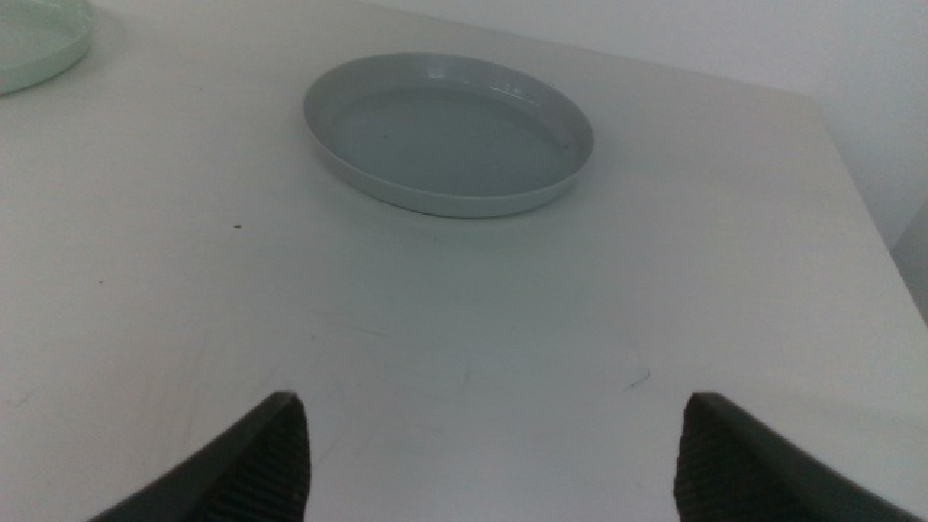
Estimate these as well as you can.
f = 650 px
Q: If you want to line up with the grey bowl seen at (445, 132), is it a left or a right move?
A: Left
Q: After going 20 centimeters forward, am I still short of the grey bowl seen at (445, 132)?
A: Yes
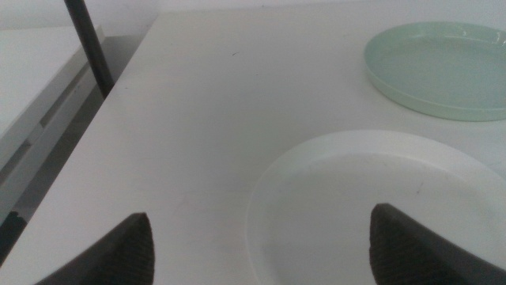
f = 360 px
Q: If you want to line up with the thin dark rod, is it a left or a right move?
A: Left
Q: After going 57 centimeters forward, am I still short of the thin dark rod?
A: No
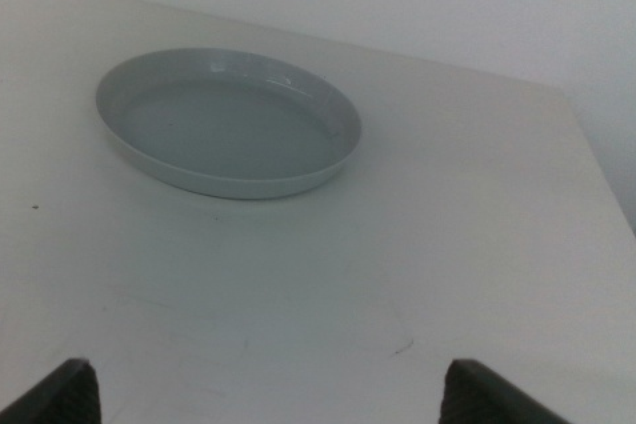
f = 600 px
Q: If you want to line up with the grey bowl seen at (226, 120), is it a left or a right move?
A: Left
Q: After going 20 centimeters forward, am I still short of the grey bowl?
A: Yes
